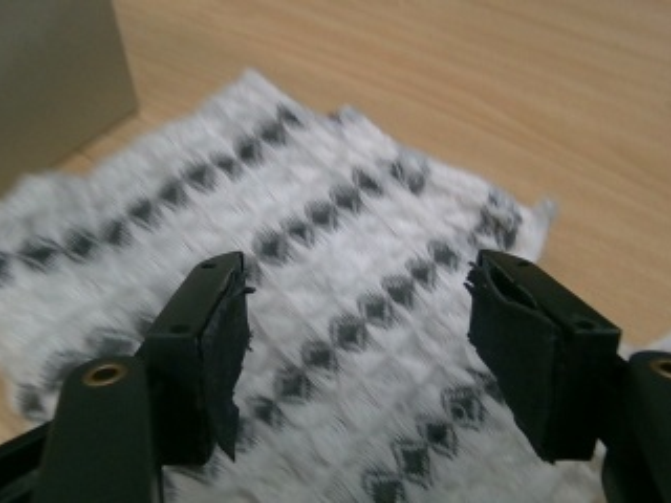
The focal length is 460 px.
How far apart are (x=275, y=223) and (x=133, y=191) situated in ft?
0.164

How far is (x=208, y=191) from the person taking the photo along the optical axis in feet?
0.512

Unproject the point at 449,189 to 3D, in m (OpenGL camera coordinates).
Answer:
(0.041, 0.022, -0.166)

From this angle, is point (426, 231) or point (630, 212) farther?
point (630, 212)

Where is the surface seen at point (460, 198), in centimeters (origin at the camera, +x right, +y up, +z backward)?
(4.5, 1.9, -16.5)

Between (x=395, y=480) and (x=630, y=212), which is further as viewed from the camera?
(x=630, y=212)

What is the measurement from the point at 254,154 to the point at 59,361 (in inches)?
3.65

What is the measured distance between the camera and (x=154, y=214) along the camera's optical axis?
14.9 cm

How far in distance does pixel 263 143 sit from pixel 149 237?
55 mm

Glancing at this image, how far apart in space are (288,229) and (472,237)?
0.063 metres

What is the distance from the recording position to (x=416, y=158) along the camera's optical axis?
173mm

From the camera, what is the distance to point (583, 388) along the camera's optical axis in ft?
0.224

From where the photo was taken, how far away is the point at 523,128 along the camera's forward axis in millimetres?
208

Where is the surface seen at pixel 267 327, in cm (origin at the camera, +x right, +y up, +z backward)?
(-2.0, -2.2, -13.1)

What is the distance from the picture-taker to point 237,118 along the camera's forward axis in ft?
0.578

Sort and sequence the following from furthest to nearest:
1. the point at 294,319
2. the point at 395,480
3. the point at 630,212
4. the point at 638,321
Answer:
the point at 630,212 > the point at 638,321 > the point at 294,319 > the point at 395,480

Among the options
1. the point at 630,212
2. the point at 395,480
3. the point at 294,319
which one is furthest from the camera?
the point at 630,212

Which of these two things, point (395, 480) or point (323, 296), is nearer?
point (395, 480)

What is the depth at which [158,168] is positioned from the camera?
16.1cm

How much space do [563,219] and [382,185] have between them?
7.3 centimetres

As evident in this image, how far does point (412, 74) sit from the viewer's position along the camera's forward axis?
22.5 cm

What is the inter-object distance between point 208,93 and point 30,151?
0.076 m

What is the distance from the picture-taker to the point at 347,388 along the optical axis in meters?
0.122
